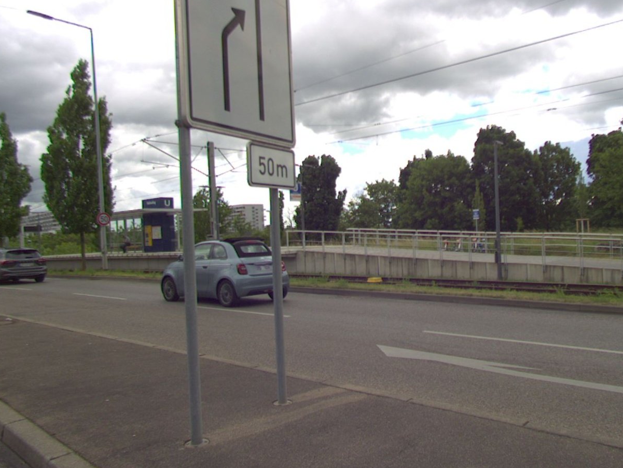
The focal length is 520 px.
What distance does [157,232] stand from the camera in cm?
3594

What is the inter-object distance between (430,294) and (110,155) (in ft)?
72.8

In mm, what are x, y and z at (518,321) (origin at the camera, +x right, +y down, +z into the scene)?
(3561, 1452, 8547)

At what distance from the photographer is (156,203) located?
1407 inches

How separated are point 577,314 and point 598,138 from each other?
127ft

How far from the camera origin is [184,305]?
41.4 ft

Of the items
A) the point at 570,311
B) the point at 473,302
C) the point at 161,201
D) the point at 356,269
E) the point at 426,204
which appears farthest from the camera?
the point at 426,204

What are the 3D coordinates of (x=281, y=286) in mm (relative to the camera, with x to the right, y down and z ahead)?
(-610, 1094, 11270)

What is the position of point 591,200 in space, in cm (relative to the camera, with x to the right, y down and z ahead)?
(2160, -252, 3783)

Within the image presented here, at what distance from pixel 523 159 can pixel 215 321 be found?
127ft

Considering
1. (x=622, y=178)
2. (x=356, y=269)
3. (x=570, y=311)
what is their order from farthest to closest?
(x=622, y=178) > (x=356, y=269) > (x=570, y=311)

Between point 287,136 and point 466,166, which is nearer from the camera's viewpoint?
point 287,136

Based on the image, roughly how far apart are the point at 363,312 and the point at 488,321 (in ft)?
8.36

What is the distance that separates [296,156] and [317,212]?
174ft

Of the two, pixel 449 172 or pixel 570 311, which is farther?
pixel 449 172

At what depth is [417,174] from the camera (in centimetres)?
4490

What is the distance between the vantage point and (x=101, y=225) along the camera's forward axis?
2510cm

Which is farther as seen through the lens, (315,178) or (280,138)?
(315,178)

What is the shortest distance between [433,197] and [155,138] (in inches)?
941

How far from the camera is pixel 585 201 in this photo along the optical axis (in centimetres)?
3351

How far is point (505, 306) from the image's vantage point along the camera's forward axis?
1032 centimetres

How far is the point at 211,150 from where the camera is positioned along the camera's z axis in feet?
105

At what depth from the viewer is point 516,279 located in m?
17.0
